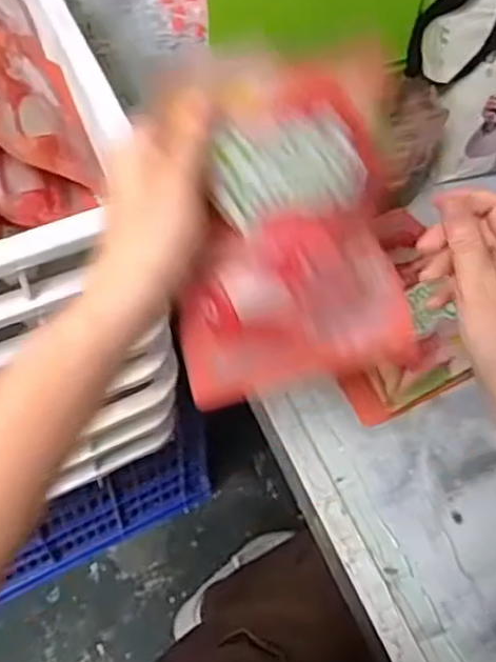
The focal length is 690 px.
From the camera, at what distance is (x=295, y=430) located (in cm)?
68.6

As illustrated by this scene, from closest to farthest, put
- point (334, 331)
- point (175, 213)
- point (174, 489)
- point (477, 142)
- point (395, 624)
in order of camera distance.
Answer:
point (175, 213) < point (334, 331) < point (395, 624) < point (477, 142) < point (174, 489)

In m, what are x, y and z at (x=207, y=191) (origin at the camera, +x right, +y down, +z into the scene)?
(-0.023, -0.081, 0.392)

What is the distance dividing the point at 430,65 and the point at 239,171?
47.9 centimetres

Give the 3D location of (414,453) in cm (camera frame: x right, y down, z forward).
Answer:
(16.0, 11.3, 68.6)

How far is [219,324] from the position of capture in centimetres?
42.9

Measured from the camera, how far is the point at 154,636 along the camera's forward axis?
121.6 cm

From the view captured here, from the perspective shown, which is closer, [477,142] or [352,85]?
[352,85]

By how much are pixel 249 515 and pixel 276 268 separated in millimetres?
999

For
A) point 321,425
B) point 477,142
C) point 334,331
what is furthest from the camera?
point 477,142

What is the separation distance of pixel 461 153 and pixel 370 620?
0.520 metres

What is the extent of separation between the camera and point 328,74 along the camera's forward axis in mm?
396

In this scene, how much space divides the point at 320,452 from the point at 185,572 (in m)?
0.666

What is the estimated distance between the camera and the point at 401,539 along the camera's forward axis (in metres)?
0.646

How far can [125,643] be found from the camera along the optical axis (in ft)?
3.961

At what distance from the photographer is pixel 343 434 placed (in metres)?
0.685

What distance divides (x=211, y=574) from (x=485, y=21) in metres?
0.941

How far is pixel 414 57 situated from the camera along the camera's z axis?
2.490 ft

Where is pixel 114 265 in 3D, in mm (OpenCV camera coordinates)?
(-70, -36, 368)

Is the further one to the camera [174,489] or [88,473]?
[174,489]

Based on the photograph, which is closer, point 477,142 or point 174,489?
point 477,142

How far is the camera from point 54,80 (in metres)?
0.602

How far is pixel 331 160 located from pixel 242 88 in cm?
6.8
